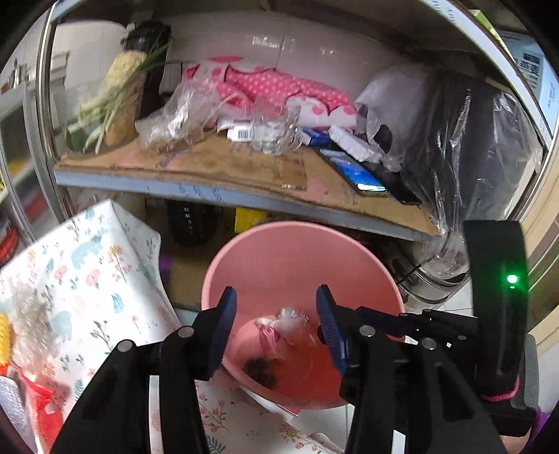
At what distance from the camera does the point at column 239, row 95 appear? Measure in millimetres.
410
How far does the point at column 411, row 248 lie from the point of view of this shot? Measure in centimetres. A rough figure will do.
43
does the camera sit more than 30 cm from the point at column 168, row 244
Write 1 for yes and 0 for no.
1
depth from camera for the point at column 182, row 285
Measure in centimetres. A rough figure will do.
60
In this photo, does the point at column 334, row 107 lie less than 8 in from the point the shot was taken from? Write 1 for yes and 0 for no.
0
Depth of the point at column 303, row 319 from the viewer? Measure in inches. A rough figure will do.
15
